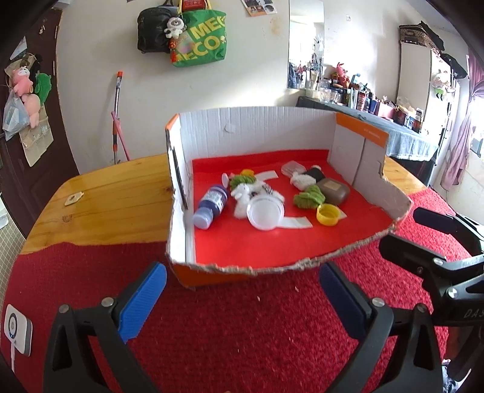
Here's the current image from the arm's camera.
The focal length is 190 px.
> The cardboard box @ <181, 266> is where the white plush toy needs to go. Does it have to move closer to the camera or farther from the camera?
closer
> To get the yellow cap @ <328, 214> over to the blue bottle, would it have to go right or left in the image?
left
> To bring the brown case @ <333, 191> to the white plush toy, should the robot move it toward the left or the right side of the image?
left
